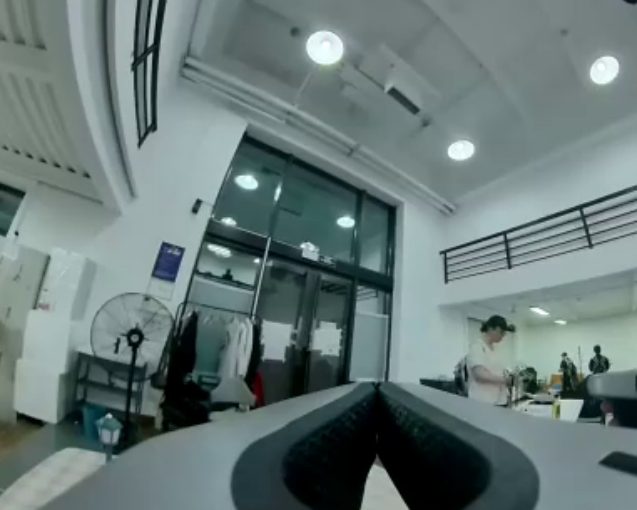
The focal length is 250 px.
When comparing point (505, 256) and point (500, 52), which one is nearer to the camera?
point (500, 52)

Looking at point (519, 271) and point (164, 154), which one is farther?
point (519, 271)

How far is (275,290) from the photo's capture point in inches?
158.82

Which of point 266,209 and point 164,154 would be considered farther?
point 266,209

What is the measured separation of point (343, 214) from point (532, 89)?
468.2 cm

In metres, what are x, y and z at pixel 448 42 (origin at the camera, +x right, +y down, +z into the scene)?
(2.068, -3.775, 3.286)

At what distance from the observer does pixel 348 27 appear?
3533 mm

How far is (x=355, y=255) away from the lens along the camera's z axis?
16.429 ft

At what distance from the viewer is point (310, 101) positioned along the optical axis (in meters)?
4.891

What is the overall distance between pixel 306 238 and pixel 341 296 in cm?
124.3

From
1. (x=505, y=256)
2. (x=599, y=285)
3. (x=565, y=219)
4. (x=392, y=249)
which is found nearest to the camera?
(x=599, y=285)

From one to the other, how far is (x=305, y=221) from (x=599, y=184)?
18.883ft

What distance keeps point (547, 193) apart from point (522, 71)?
8.326 feet

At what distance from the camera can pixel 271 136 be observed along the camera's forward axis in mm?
4466

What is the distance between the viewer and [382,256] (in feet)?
17.850

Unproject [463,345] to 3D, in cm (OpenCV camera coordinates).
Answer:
(357.5, 230.1, 543.6)

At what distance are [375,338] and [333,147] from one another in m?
3.871

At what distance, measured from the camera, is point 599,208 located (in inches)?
110.16

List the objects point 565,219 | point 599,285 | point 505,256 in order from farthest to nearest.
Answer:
point 505,256 > point 565,219 > point 599,285

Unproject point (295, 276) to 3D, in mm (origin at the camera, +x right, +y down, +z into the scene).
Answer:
(-392, 359, 4252)

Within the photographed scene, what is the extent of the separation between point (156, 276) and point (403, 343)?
4.206m

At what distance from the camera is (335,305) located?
447.3 cm

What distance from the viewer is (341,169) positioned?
16.397ft
